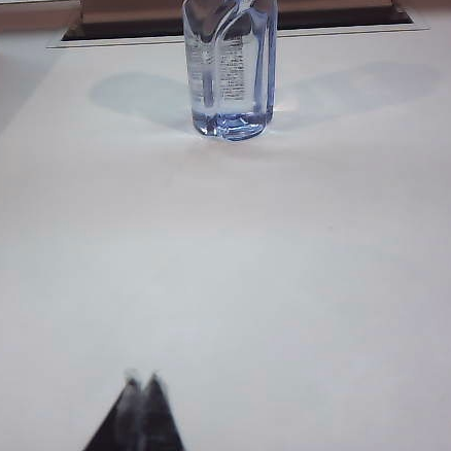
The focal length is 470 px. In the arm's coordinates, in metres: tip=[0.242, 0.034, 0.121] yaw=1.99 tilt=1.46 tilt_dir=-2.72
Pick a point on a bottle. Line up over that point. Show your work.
Bottle: at (229, 7)
Where the gripper would land: below the picture
Offset right in the picture ≈ 0.028 m
Offset up in the picture ≈ 0.246 m
Picture right, in the arm's axes = (cos(yaw), sin(yaw)) = (cos(1.99), sin(1.99)) = (-0.407, 0.913)
Picture up, in the arm's axes = (-sin(yaw), cos(yaw)) = (-0.913, -0.407)
Move = offset right · picture right + offset up · picture up = 0.028 · (-0.407, 0.913) + 0.246 · (-0.913, -0.407) = (-0.236, -0.075) m
New position = tip + move = (0.242, 0.034) + (-0.236, -0.075) = (0.006, -0.041) m
Length of the move = √((-0.236)² + (-0.075)²) = 0.248 m
Lined up before moving (within 0.02 m)? 0.248 ≥ 0.02, so no
